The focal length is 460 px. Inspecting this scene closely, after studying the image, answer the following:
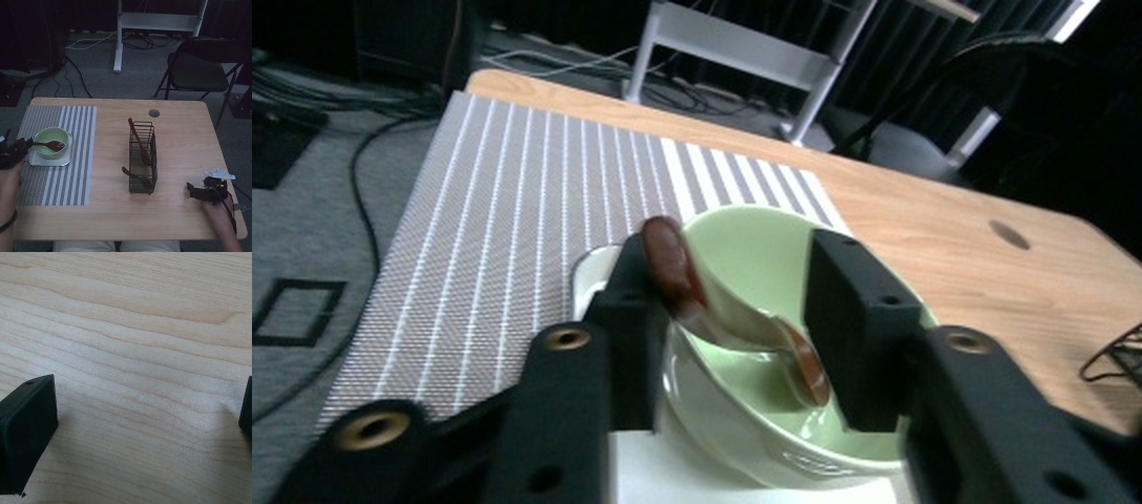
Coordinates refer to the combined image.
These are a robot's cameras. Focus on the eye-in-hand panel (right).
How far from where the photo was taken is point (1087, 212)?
1.329 m

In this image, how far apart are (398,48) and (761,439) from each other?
5.043 feet

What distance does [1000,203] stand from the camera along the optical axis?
57.6cm

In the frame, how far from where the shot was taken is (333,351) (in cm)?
75.1

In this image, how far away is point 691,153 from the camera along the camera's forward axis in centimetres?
38.0

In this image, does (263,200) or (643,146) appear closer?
(643,146)

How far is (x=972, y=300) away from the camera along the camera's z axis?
1.197 feet

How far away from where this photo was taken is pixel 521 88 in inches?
14.19

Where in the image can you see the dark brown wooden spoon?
(725,305)

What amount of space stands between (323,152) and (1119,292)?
1474mm

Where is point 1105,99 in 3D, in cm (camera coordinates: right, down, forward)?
(77.6, -29.1, 86.0)

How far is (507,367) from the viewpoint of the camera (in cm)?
18.7

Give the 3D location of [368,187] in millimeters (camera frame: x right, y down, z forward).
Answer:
(-747, -147, 1028)

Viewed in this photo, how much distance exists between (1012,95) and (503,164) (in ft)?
3.126

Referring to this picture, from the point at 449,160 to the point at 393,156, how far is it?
1.069 metres

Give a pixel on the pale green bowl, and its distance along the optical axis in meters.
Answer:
[745, 262], 0.226 meters

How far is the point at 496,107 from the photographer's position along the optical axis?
32.7 cm

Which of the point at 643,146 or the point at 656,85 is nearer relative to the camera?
the point at 643,146
